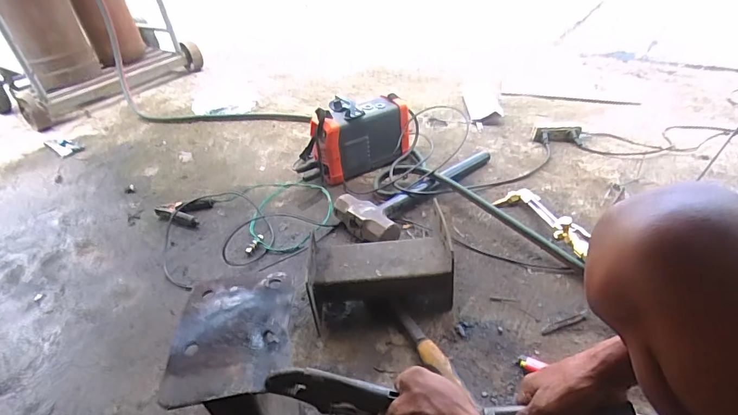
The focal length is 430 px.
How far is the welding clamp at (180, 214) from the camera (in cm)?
107.4
